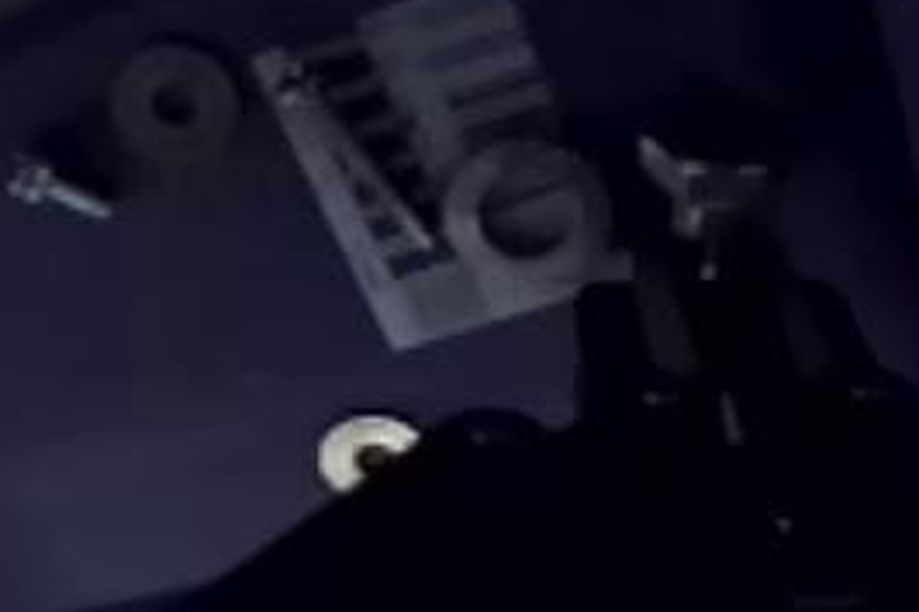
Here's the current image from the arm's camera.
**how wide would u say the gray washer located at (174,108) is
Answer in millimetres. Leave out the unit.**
18

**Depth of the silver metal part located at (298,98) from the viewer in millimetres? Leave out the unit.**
172

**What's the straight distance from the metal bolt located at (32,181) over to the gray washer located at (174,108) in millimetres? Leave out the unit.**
23

